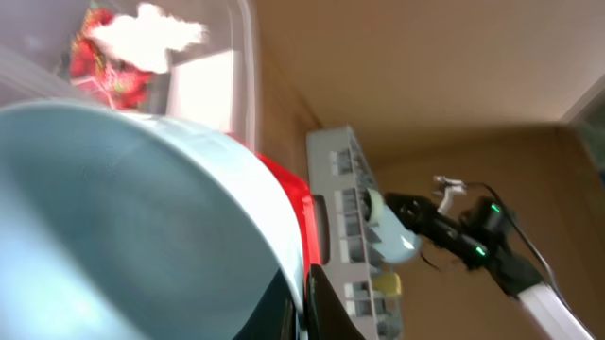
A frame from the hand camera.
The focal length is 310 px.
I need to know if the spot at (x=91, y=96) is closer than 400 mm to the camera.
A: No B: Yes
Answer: B
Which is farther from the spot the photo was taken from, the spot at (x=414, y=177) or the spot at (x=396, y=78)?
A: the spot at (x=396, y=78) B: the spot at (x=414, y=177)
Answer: B
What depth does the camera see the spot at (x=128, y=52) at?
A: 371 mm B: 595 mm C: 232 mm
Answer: C
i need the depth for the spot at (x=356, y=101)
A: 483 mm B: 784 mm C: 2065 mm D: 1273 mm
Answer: B
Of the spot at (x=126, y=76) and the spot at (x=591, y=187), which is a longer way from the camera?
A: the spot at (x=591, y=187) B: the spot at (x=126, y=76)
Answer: A
